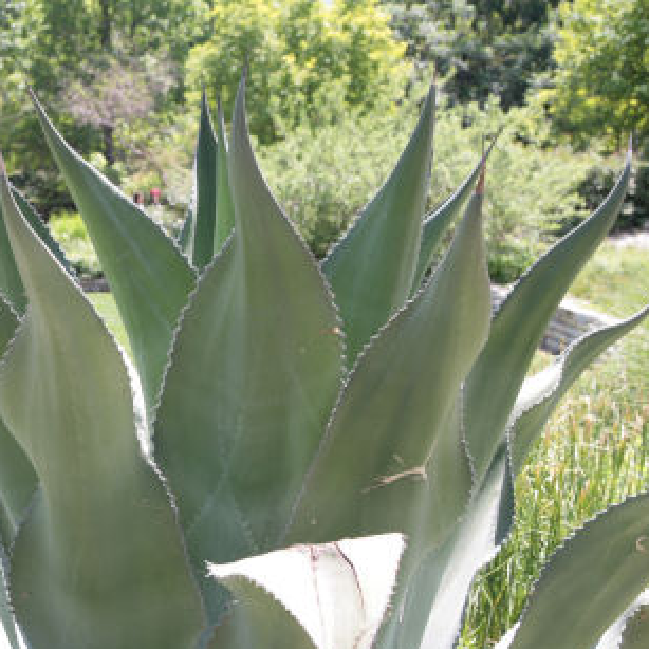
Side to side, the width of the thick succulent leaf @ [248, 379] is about 0.8 ft.
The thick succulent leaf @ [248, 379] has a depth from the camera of 6.6 ft.
